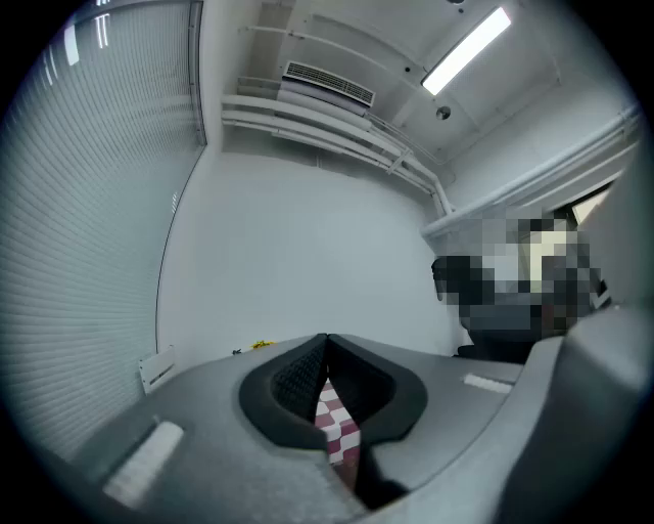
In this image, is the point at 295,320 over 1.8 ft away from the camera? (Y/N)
Y
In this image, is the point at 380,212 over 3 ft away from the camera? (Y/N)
Y
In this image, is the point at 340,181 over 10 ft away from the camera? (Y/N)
N
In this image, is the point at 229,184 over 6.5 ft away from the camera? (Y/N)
N
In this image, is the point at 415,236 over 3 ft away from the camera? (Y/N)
Y
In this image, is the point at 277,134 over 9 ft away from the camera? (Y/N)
N
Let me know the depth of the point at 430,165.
I'd say 6.8 ft.
